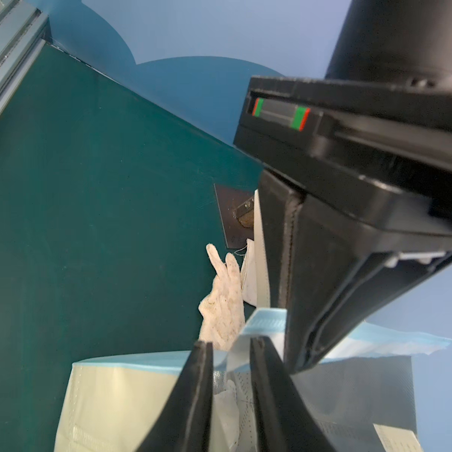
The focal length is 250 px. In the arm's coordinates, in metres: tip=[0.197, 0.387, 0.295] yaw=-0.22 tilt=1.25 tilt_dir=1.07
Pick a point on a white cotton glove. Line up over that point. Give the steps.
White cotton glove: pixel (221, 306)
Going straight down, the gripper lands at: (59, 405)
Error right in the image ≈ 0.198 m
Error up in the image ≈ 0.140 m
Image right, in the arm's axes = (cos(yaw), sin(yaw)) = (cos(-0.22), sin(-0.22)) = (0.976, -0.218)
Image up, in the arm's axes = (-sin(yaw), cos(yaw)) = (0.218, 0.976)
Move = error right × image right + error up × image up = 0.198 × (0.976, -0.218) + 0.140 × (0.218, 0.976) = (0.224, 0.093) m
New position = tip + move = (0.197, 0.387) + (0.224, 0.093) = (0.421, 0.480) m
Length of the move = √(0.224² + 0.093²) = 0.243 m
Lined up to begin with (within 0.02 m)? 0.243 ≥ 0.02, so no
